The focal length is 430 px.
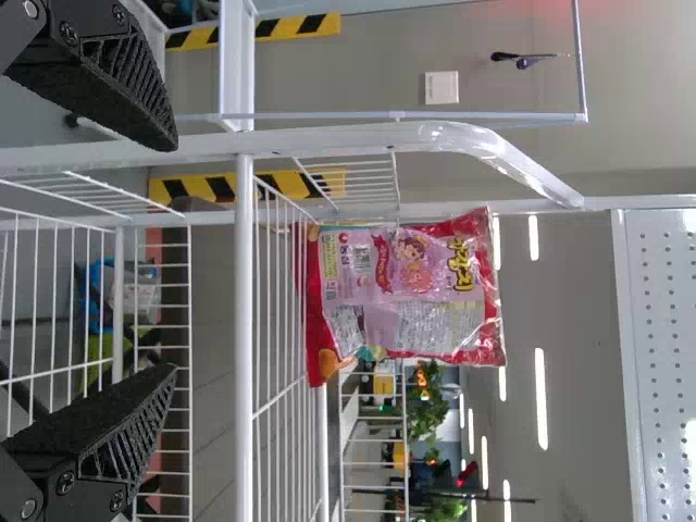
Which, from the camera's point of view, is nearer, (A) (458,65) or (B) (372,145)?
(B) (372,145)

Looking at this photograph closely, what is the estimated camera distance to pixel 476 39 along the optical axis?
4.979 feet

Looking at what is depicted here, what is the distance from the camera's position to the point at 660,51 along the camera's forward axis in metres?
1.42

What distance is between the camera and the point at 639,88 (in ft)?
4.67

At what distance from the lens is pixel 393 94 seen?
1.55 meters

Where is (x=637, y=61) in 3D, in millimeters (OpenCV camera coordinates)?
(984, -663, 1432)

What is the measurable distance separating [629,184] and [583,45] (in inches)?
20.45

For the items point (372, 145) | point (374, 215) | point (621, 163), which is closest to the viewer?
point (372, 145)

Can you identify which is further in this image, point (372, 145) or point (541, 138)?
point (541, 138)

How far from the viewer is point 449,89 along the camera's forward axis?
1515mm

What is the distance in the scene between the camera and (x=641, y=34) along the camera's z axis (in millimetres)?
1438

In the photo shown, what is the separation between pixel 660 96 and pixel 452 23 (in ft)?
2.43

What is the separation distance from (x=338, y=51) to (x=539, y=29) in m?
0.72

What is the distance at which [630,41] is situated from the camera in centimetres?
144.2

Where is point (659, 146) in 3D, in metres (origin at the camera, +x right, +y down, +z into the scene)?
(1.030, -0.365, 1.394)

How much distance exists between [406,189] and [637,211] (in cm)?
106.9

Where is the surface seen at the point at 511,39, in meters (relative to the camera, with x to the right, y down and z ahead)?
(0.582, -0.769, 1.499)

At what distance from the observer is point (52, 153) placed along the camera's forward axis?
11.71 inches

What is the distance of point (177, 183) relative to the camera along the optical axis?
5.397 feet

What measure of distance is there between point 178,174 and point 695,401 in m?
1.64

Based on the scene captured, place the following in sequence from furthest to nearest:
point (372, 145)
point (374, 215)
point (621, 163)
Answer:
point (621, 163) > point (374, 215) > point (372, 145)

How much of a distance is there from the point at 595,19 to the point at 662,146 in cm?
50.0

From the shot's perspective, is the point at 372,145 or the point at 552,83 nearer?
the point at 372,145
